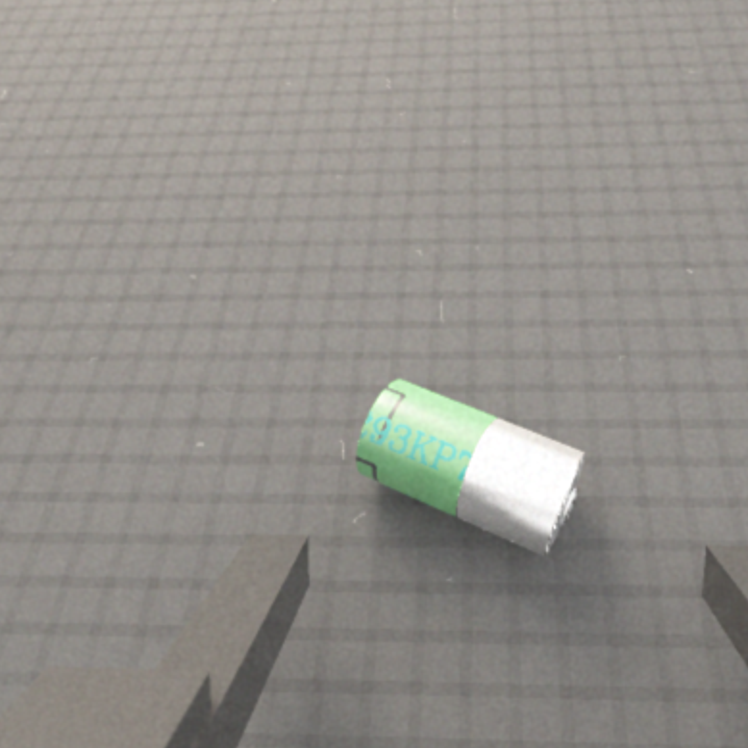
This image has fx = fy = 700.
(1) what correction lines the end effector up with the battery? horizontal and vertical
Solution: Left 0.8 centimetres and up 2.0 centimetres.
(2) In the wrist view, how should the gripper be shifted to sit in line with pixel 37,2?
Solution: Left 20.5 centimetres and up 17.5 centimetres.
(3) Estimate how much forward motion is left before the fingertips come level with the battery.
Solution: 0.9 centimetres.
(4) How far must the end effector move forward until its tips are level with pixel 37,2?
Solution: 19.7 centimetres.
